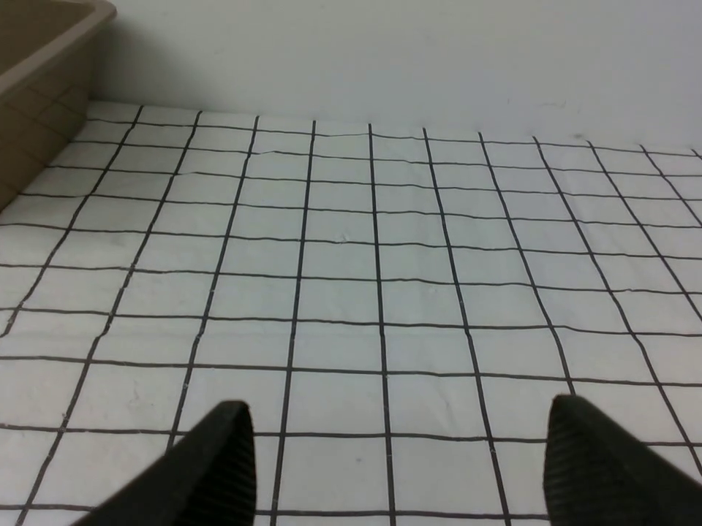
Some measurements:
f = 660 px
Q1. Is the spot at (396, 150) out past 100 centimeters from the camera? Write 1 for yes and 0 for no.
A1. 0

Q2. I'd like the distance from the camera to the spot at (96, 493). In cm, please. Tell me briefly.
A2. The estimated depth of the spot at (96, 493) from the camera is 27.0 centimeters.

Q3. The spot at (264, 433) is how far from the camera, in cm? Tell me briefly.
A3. Seen from the camera, the spot at (264, 433) lies at a depth of 29.8 centimeters.

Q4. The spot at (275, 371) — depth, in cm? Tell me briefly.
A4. The spot at (275, 371) is at a depth of 33.0 centimeters.

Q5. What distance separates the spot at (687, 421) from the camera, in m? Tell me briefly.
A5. The spot at (687, 421) is at a depth of 0.318 meters.

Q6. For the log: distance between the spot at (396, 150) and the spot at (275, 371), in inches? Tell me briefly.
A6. Going straight from the spot at (396, 150) to the spot at (275, 371) covers 10.5 inches.

